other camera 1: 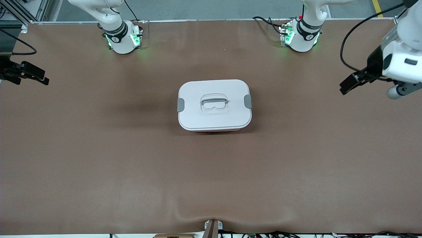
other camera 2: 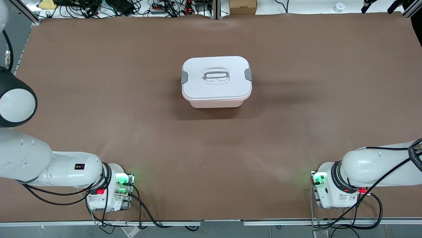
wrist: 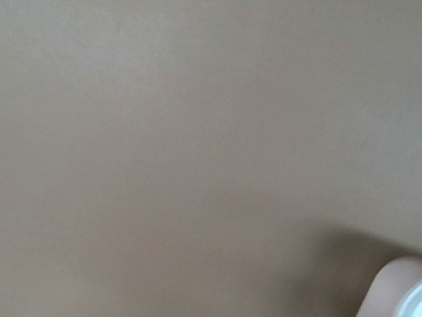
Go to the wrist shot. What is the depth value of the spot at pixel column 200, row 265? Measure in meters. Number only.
0.636

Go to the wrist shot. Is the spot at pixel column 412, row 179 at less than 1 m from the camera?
yes

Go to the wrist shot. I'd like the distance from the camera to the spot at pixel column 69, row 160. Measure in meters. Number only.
0.620

